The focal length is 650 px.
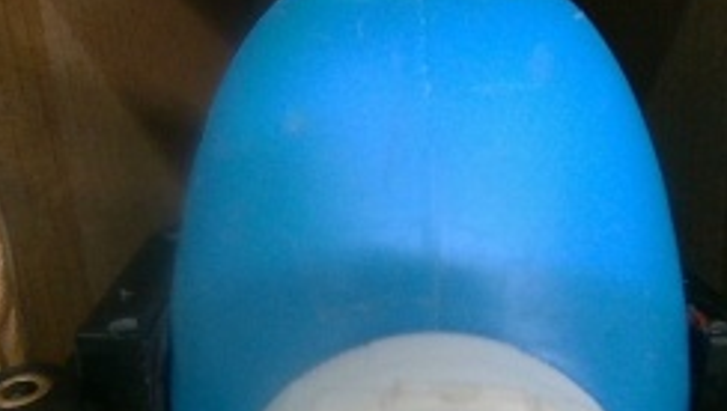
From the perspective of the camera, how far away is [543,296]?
0.232 feet

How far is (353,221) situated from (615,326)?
32 mm

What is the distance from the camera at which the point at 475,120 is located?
0.238 ft

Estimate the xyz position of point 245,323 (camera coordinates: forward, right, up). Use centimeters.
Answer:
(7.3, -1.3, -1.3)

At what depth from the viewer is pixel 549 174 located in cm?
7.3

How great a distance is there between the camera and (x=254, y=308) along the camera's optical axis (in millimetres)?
72

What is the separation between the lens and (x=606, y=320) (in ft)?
0.239

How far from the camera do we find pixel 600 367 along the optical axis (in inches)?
2.84

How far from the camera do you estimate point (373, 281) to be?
0.228ft

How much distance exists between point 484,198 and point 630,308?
2.1 centimetres

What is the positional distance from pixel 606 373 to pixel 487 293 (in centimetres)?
1.7

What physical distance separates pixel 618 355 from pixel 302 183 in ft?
0.132

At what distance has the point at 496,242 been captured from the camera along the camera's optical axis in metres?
0.070

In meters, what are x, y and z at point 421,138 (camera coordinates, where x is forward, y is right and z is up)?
(0.071, 0.006, 0.007)

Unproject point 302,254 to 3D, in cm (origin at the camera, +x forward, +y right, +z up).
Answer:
(7.1, -0.7, -0.5)

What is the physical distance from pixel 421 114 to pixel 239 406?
0.039 meters

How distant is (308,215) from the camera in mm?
71
